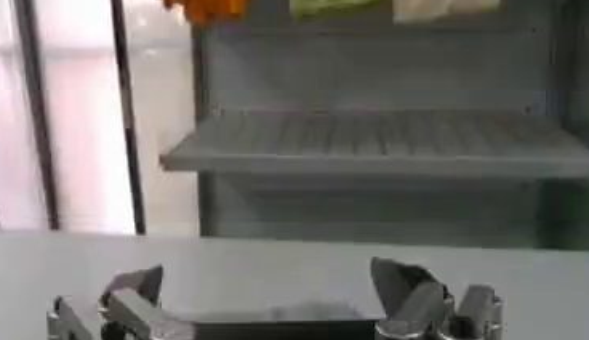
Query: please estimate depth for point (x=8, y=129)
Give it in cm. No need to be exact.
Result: 191
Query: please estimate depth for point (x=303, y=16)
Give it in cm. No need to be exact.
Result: 102
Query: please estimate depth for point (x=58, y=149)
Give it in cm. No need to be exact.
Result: 188
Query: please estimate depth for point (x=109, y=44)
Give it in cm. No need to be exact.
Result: 173
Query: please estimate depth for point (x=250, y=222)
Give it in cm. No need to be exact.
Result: 154
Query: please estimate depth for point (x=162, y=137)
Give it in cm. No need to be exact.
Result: 176
